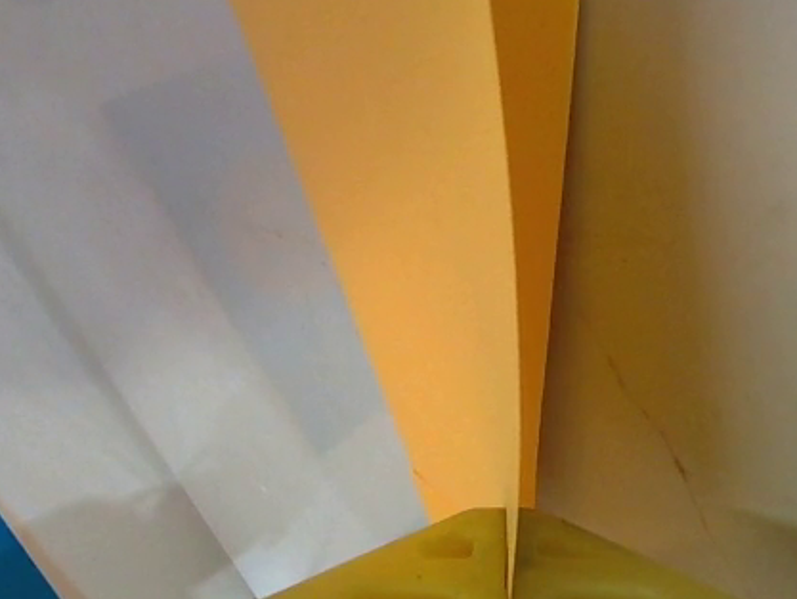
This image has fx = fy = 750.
### Check whether the paper at (409, 23) lies right of the TCP. Write 1 for yes and 0 for no.
0

### For the tool to point directly at the paper at (409, 23), does it move up or down in the camera picture?
up

### How far is it, along the gripper's heading, from the fingertips to the paper at (409, 23)?
0.030 m

